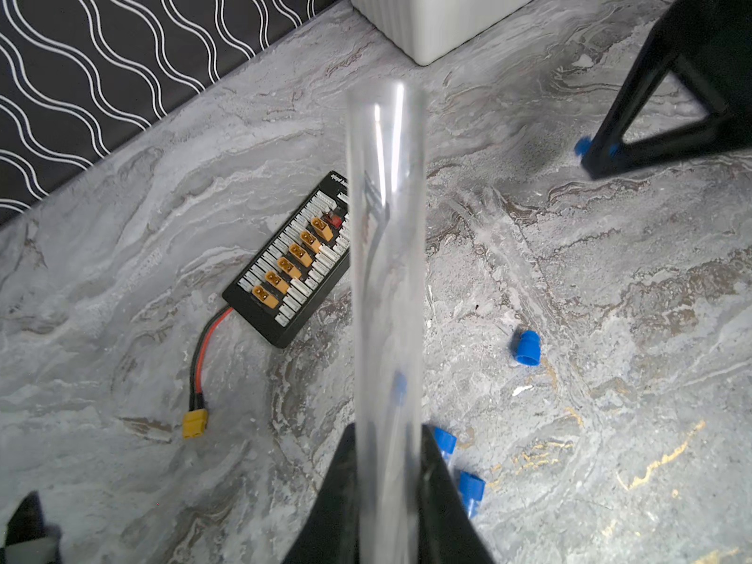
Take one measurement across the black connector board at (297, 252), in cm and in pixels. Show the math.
True span: about 7.0 cm
Endpoints: (274, 232), (335, 284)
Span in pixels = sqrt((335 - 274)^2 + (284 - 232)^2) = 80 px
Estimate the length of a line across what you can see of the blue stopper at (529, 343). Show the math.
True span: about 2.3 cm
Endpoints: (527, 365), (531, 331)
Span in pixels = sqrt((531 - 527)^2 + (365 - 331)^2) = 34 px
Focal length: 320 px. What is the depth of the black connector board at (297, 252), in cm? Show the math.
Depth = focal length * true span / span in pixels = 320 * 7.0 / 80 = 28.0 cm
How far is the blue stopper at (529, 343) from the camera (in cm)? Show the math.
Depth = focal length * true span / span in pixels = 320 * 2.3 / 34 = 21.6 cm
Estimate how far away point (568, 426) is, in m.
0.213
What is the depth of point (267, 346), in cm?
25.7
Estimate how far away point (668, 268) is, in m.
0.245
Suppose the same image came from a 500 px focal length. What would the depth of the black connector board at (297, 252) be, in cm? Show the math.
Depth = focal length * true span / span in pixels = 500 * 7.0 / 80 = 43.8 cm
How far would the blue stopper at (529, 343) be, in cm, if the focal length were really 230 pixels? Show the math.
Depth = focal length * true span / span in pixels = 230 * 2.3 / 34 = 15.6 cm
